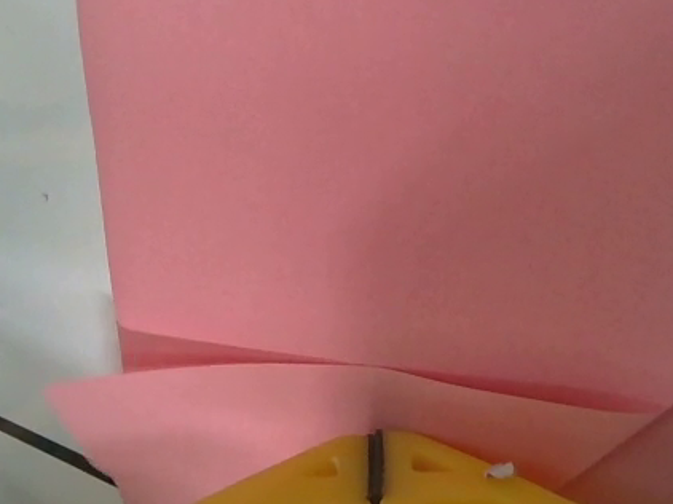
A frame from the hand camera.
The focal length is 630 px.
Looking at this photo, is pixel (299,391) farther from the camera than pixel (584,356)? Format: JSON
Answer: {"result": true}
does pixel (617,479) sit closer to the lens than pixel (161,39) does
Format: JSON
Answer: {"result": true}
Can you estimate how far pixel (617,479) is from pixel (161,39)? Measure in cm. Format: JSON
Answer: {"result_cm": 9.4}
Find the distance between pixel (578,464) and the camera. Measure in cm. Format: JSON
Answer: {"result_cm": 8.0}
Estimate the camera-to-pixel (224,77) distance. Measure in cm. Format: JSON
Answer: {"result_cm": 9.8}
